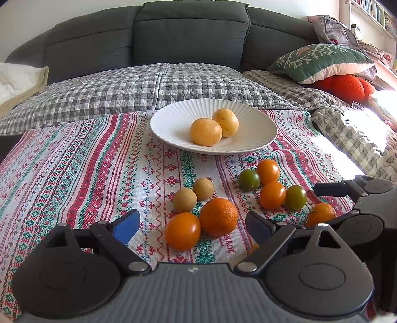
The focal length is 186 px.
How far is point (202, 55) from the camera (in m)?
0.763
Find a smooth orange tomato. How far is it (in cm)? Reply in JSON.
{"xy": [183, 231], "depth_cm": 15.5}
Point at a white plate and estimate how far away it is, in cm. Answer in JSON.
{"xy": [173, 116], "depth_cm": 33.2}
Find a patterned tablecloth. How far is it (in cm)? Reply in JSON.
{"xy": [104, 159], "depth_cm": 26.1}
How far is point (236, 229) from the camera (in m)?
0.180
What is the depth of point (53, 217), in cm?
17.4
